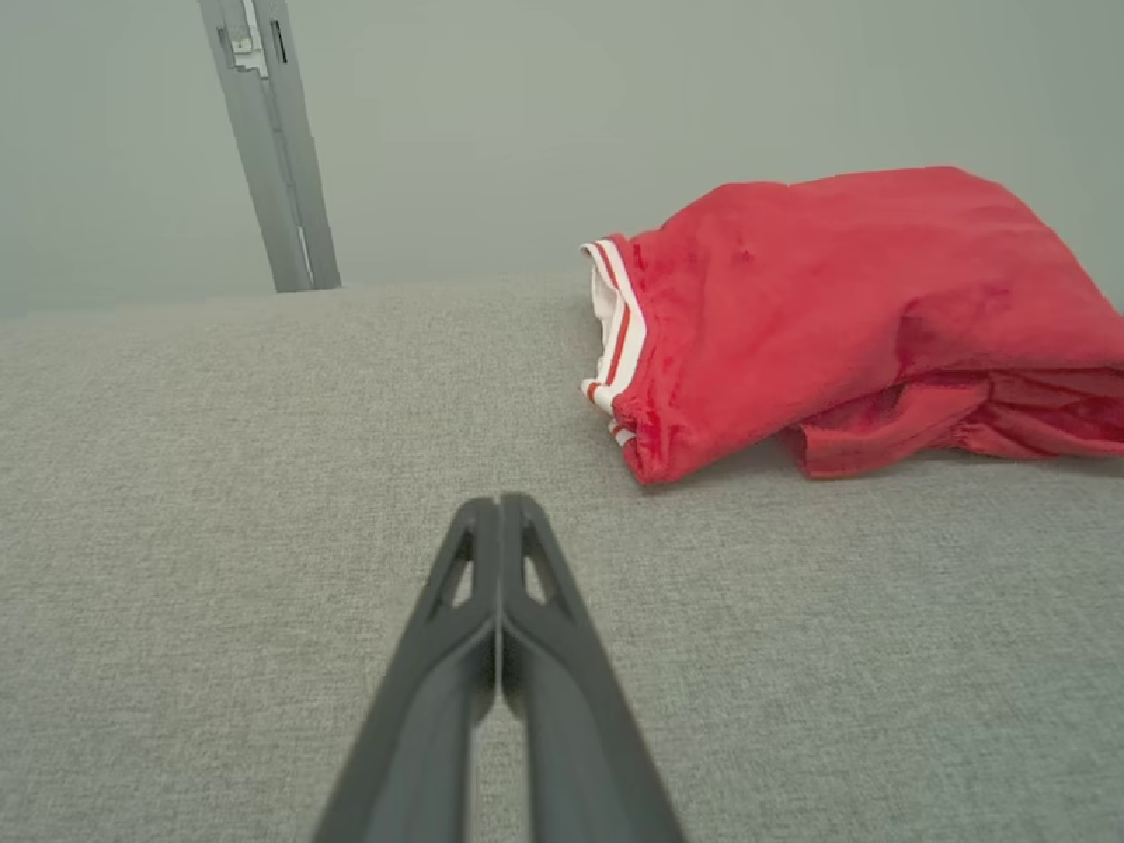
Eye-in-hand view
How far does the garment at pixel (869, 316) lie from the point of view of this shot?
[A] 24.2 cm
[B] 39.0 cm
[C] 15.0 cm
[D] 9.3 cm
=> [A]
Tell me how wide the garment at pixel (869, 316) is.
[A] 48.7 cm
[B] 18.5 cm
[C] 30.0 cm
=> [B]
